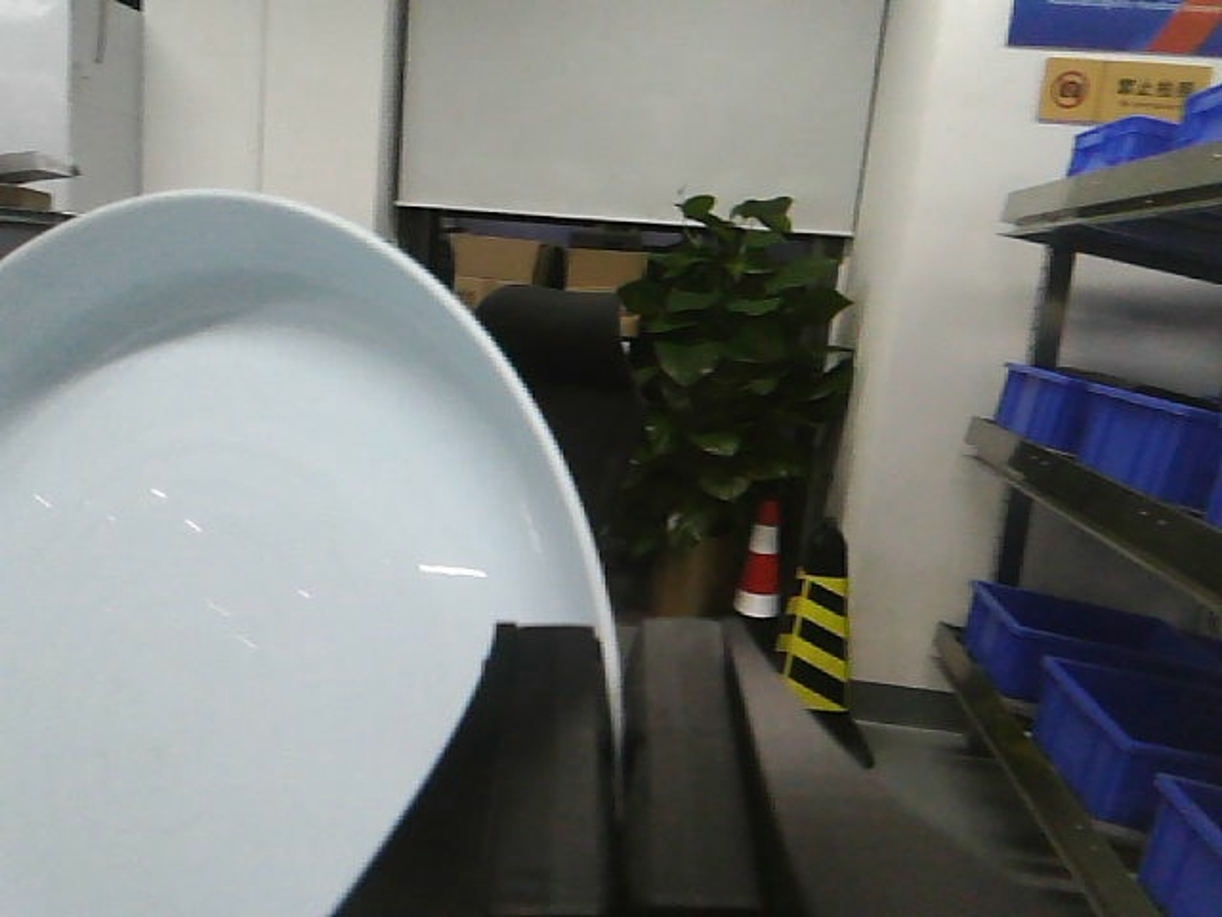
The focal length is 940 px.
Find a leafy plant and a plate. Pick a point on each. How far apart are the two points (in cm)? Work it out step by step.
Leafy plant: at (736, 383), depth ~ 270.2 cm
Plate: at (231, 575), depth ~ 16.4 cm
Offset in the image plane ~ 45.0 cm
Depth offset = 270.2 - 16.4 = 253.8 cm
Total distance = sqrt(offset in the image plane**2 + depth offset**2) = sqrt(45.0**2 + 253.8**2) = 257.8 cm
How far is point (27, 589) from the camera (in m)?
0.17
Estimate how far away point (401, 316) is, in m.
0.16
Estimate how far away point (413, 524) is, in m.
0.16
